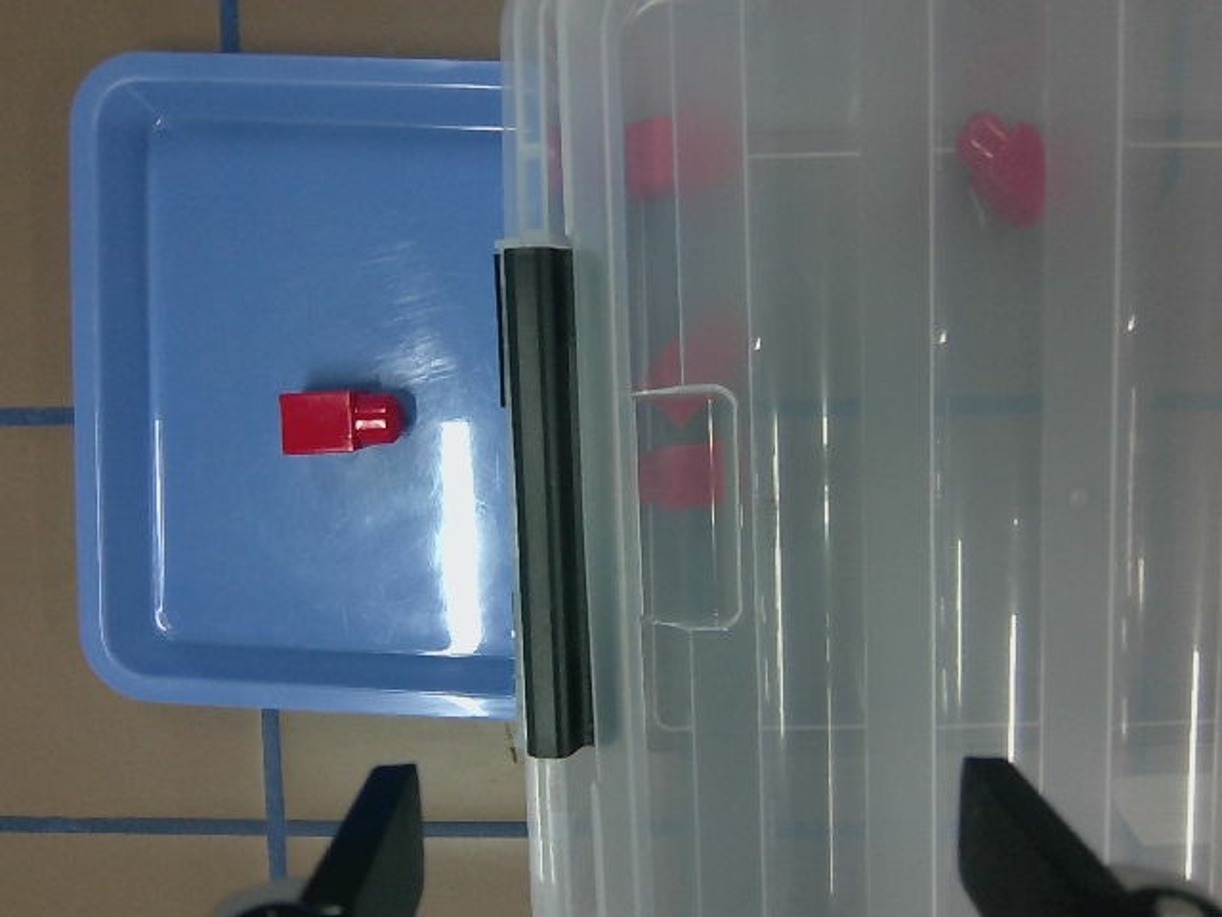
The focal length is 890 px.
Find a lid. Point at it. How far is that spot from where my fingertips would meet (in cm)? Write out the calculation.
Where the fingertips would meet: pixel (684, 779), depth ≈ 16.0 cm
Lid: pixel (287, 218), depth ≈ 46.5 cm
Forward = object depth - fingertip depth = 46.5 - 16.0 = 30.5 cm
Right of the fingertips ≈ -18.5 cm
Down from the fingertips ≈ -18.5 cm
Straight-line distance = √(forward² + right² + down²) = √(30.5² + (-18.5)² + (-18.5)²) = 40.2 cm
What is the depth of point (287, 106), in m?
0.449
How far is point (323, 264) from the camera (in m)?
0.467
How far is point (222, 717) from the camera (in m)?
0.495
